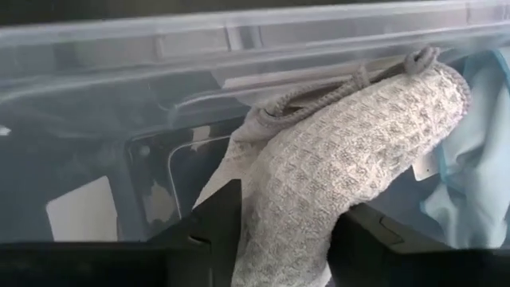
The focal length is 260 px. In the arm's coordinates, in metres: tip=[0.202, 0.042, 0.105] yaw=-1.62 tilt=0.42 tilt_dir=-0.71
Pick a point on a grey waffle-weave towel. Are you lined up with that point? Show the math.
Grey waffle-weave towel: pixel (343, 151)
Going straight down, the gripper lands at: (282, 188)
Error right in the picture ~ 0.009 m
Error up in the picture ~ 0.017 m
Picture right, in the arm's axes = (cos(yaw), sin(yaw)) = (cos(-1.62), sin(-1.62)) = (-0.049, -0.999)
Picture up, in the arm's axes = (-sin(yaw), cos(yaw)) = (0.999, -0.049)
Move = error right * picture right + error up * picture up = 0.009 * (-0.049, -0.999) + 0.017 * (0.999, -0.049) = (0.017, -0.010) m
Target = tip + move = (0.202, 0.042) + (0.017, -0.010) = (0.219, 0.032) m
Length of the move = sqrt(0.017**2 + (-0.010)**2) = 0.01972 m
Lined up (within 0.02 m)? 0.01972 < 0.02, so yes
